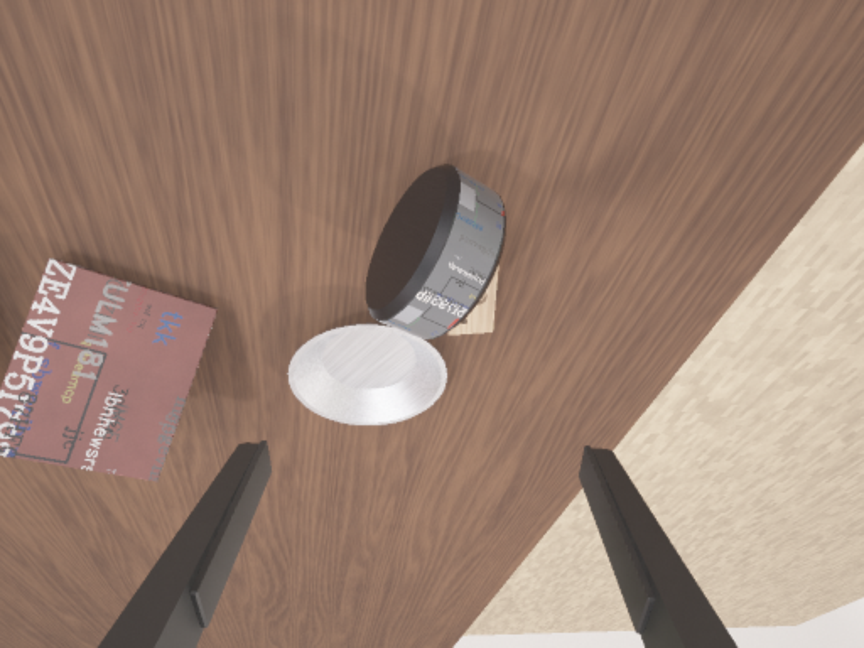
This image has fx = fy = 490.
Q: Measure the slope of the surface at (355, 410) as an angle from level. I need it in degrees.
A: 47°
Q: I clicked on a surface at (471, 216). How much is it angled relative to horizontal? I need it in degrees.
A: 61°
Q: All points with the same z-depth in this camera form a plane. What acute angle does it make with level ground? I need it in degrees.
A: 44°
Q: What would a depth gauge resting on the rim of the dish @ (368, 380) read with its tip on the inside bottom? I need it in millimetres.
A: 19 millimeters
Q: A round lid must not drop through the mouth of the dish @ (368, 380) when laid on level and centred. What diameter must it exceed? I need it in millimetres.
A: 105 millimeters
